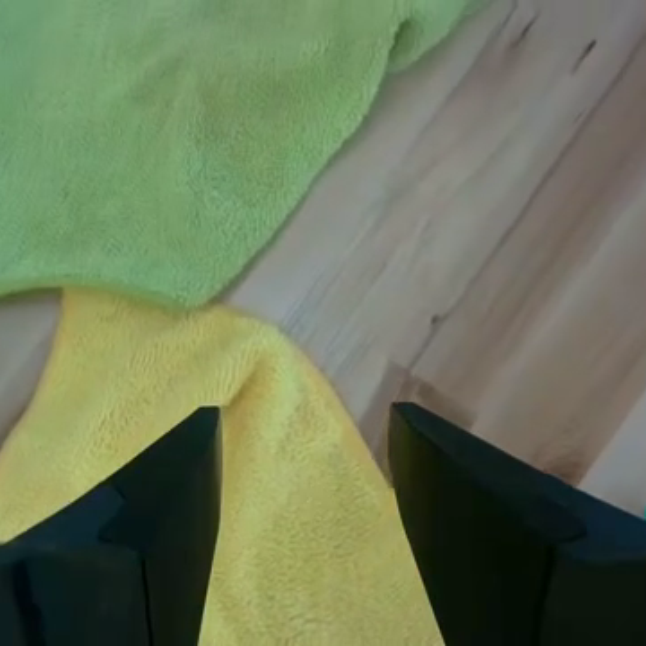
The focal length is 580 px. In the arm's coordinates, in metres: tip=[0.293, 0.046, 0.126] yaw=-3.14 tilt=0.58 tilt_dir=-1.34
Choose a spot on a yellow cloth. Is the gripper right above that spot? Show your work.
Yellow cloth: at (261, 467)
Spot straight below the gripper: (323, 444)
Error right in the image ≈ -0.026 m
Error up in the image ≈ -0.009 m
Image right, in the arm's axes = (cos(yaw), sin(yaw)) = (cos(-3.14), sin(-3.14)) = (-1.000, -0.002)
Image up, in the arm's axes = (-sin(yaw), cos(yaw)) = (0.002, -1.000)
Move = error right × image right + error up × image up = -0.026 × (-1.000, -0.002) + (-0.009) × (0.002, -1.000) = (0.026, 0.009) m
New position = tip + move = (0.293, 0.046) + (0.026, 0.009) = (0.319, 0.055) m
Length of the move = √(0.026² + 0.009²) = 0.028 m
Lined up (within 0.02 m)? 0.028 ≥ 0.02, so no
